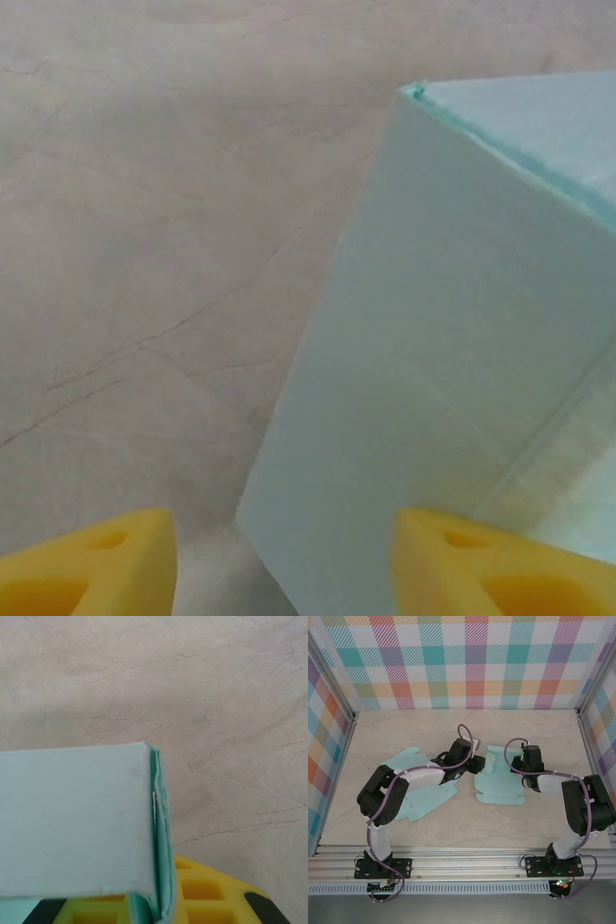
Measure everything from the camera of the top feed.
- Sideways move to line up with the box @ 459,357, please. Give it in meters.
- 0.024 m to the right.
